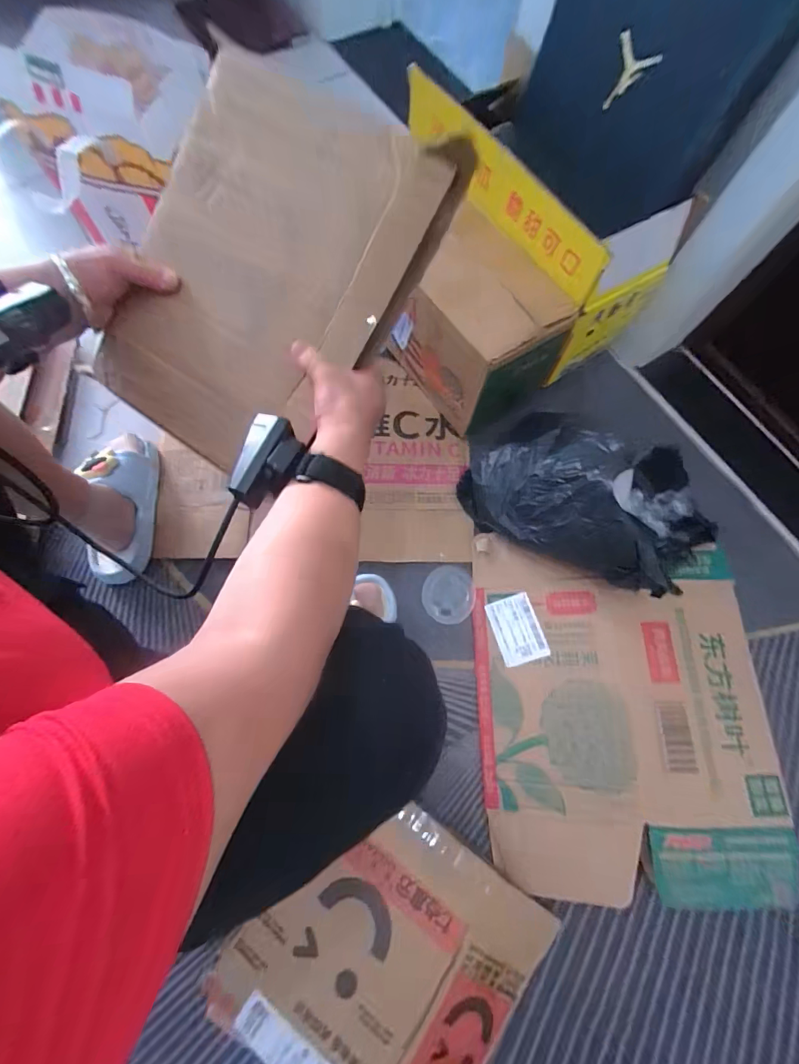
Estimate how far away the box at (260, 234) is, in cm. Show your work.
Endpoints: (351, 100), (201, 458)
Actual size ≈ 36.2 cm
Apparent size = √((351 − 201)² + (458 − 100)²) = 388 px
Focal length ≈ 400 px
Distance from the camera = focal length × actual size / apparent size = 400 × 36.2 / 388 = 37.3 cm
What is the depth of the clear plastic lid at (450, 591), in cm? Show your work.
Endpoints: (447, 564), (447, 626)
Actual size ≈ 10.2 cm
Apparent size = 626 − 564 = 62 px
Distance from the camera = focal length × actual size / apparent size = 400 × 10.2 / 62 = 65.8 cm
